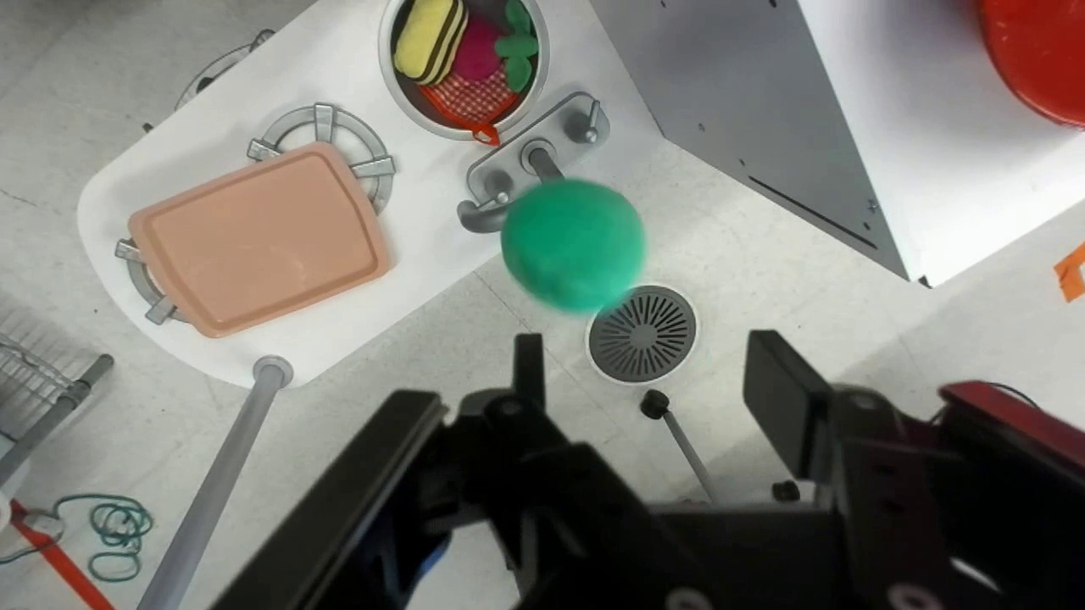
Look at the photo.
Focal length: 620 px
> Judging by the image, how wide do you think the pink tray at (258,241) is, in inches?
5.9in
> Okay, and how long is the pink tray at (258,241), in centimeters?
22.7cm
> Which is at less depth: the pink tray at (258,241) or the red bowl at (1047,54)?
The red bowl
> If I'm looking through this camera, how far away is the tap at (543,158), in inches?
23.8in
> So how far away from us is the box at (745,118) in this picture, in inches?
15.4in
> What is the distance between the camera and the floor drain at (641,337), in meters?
1.237m
